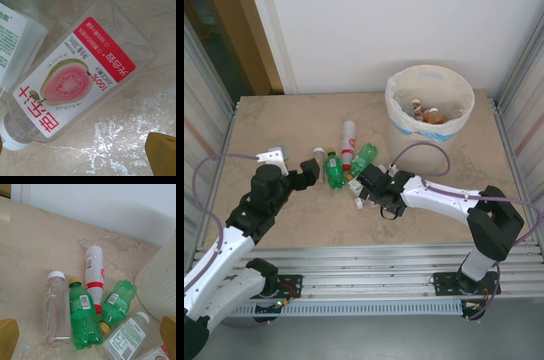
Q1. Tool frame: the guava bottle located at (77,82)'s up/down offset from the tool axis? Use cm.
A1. Around 2.6 cm up, I think.

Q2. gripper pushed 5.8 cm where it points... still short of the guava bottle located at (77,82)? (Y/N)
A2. N.

